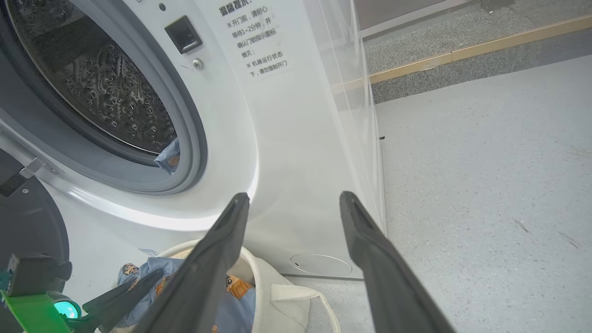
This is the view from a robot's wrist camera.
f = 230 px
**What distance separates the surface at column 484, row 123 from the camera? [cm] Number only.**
61.9

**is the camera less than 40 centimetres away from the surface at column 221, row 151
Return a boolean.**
True

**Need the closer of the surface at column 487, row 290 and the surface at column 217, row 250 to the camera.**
surface at column 217, row 250

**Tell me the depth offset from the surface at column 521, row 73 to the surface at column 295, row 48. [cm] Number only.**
-54.7

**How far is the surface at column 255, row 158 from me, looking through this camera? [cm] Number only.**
25.8

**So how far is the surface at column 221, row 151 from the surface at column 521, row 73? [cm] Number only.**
96.1

